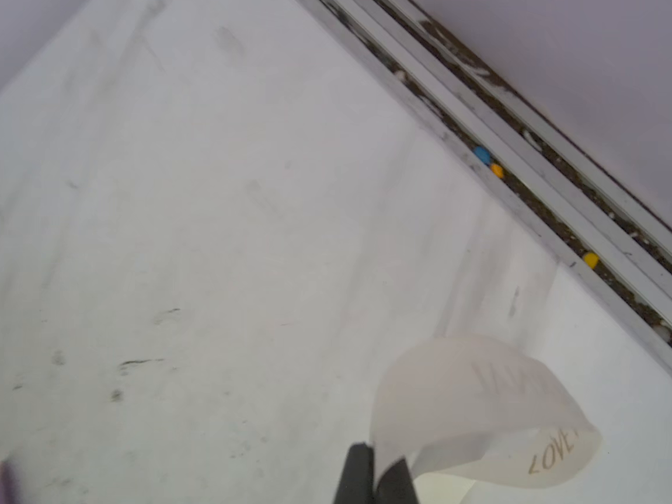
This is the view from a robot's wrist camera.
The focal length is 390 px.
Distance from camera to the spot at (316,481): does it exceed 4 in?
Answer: yes
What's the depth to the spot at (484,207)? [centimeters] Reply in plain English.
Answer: In this image, the depth of the spot at (484,207) is roughly 21.9 cm.
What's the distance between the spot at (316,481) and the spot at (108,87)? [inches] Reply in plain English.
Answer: Going straight from the spot at (316,481) to the spot at (108,87) covers 12.1 in.
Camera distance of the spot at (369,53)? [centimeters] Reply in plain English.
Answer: The distance from the camera to the spot at (369,53) is 27.7 cm.
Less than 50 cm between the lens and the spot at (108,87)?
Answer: yes
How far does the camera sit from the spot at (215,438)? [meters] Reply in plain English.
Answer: Relative to the camera, the spot at (215,438) sits at a depth of 0.248 m.
